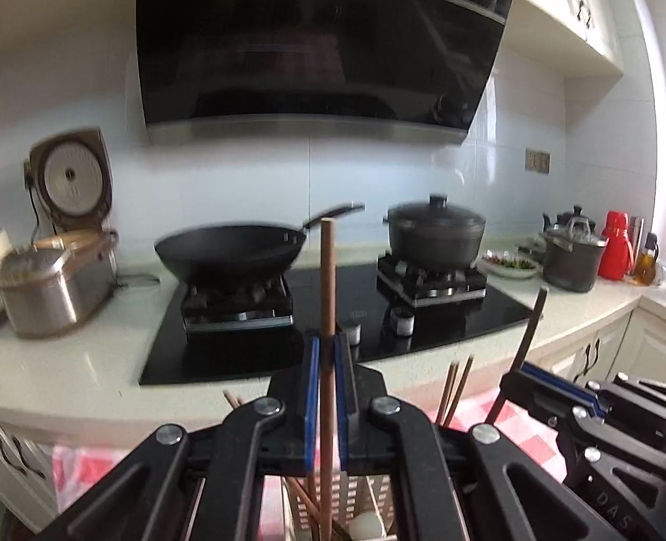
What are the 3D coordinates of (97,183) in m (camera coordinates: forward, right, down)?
(0.639, -0.610, -0.224)

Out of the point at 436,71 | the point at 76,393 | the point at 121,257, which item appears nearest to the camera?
the point at 76,393

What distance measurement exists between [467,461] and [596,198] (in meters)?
1.535

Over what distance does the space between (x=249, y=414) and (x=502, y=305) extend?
2.383ft

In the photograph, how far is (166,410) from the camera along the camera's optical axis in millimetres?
363

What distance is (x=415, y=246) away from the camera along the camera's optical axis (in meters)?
0.672

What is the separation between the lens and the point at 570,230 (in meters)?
0.730

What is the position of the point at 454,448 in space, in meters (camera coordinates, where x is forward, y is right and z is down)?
(0.070, 0.032, 0.046)

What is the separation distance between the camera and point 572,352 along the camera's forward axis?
0.636 meters

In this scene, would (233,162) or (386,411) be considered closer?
(386,411)

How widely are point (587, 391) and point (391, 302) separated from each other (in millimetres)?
580

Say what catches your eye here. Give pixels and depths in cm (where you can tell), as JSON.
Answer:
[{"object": "wok", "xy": [231, 248]}, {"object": "rice cooker", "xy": [55, 282], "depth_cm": 44.8}, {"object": "red flask", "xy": [616, 251]}, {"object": "brown chopstick", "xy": [327, 287]}, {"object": "white spoon", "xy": [364, 528], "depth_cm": 20.3}]

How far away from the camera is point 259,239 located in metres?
0.723

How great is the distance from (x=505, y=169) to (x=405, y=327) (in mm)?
917

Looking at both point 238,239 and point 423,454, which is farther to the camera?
point 238,239

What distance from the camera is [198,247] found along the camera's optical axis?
681 mm

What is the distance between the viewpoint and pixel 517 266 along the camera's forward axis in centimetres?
87.5

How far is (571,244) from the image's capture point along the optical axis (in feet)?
2.275
